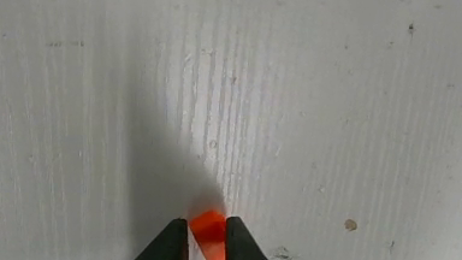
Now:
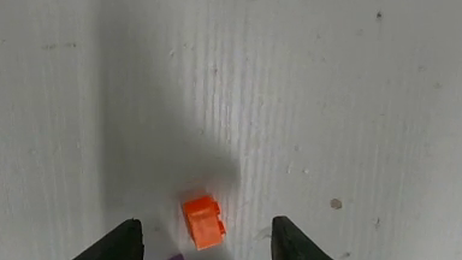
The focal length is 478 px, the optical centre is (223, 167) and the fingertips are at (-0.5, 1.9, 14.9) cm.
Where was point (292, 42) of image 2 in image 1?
[318, 52]
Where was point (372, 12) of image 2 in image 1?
[404, 24]
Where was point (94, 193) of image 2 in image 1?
[95, 206]
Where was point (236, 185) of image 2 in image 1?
[248, 203]
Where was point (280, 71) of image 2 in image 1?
[303, 83]
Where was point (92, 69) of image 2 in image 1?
[100, 71]
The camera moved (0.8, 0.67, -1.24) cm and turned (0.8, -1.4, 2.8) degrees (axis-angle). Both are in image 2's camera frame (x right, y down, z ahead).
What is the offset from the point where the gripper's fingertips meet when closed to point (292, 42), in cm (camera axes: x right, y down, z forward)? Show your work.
Match in image 1: (318, 52)
Lens distortion: small
With the camera's turn undone = (318, 52) rotated by (-0.8, 1.4, -2.8) degrees = (324, 54)
Disparity in x = 324 - 292 = 32 px
Pixels from centre = 324 - 223 = 101 px
Depth = (focal length * move right - pixels from centre * move ahead) / disparity = (478 * 0.8 - 101 * (-1.24)) / 32 = (382.4 - (-125.24)) / 32 = 507.64 / 32 = 15.9 cm
Right of the camera = (x - centre x) * depth / focal length = (292 - 223) * 15.9 / 478 = 2.3 cm
Down from the camera = (y - centre y) * depth / focal length = (42 - 167) * 15.9 / 478 = -4.2 cm
From the fingertips = (right, down, depth) - fingertips = (2.3, -4.2, 15.9) - (-0.5, 1.9, 14.9) = (2.8, -6.1, 1.0) cm
Between the fingers? no
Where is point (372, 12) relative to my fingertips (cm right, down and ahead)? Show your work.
Match in image 1: (404, 24)
Lens distortion: small
With the camera's turn undone = (404, 24) rotated by (-0.8, 1.4, -2.8) degrees = (410, 21)
Disparity in x = 410 - 372 = 38 px
Pixels from centre = 410 - 223 = 187 px
Depth = (focal length * move right - pixels from centre * move ahead) / disparity = (478 * 0.8 - 187 * (-1.24)) / 38 = (382.4 - (-231.88)) / 38 = 614.28 / 38 = 16.2 cm
Right of the camera = (x - centre x) * depth / focal length = (372 - 223) * 16.2 / 478 = 5.0 cm
Down from the camera = (y - centre y) * depth / focal length = (12 - 167) * 16.2 / 478 = -5.3 cm
From the fingertips = (right, down, depth) - fingertips = (5.0, -5.3, 16.2) - (-0.5, 1.9, 14.9) = (5.5, -7.2, 1.3) cm
Between the fingers? no
